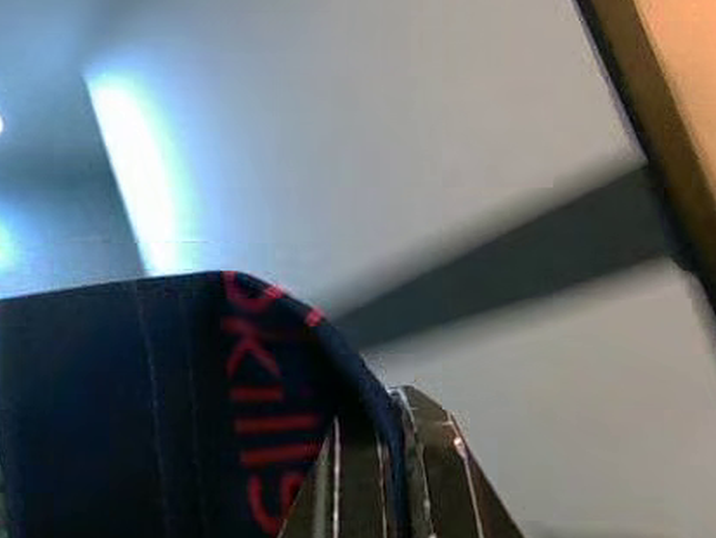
how far away is the navy garment @ (149, 446) from the camera in this shot
Tell me briefly. Close to 11.4 cm.
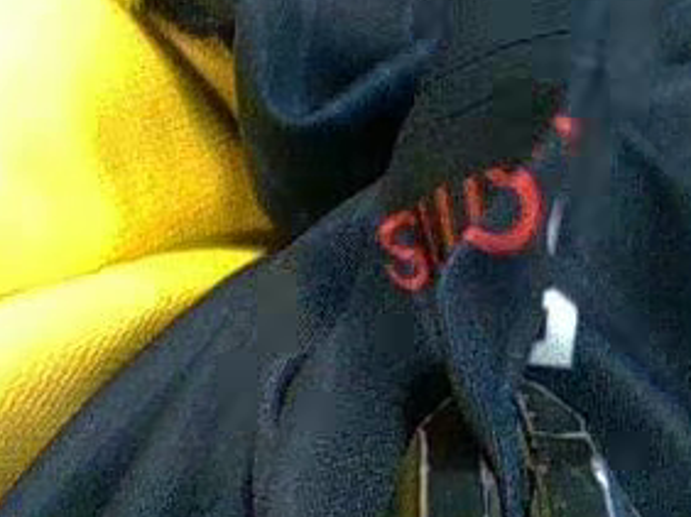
how far away is the spot at pixel (591, 84) from the camera in this shot
Tell me briefly. Close to 11.2 cm.
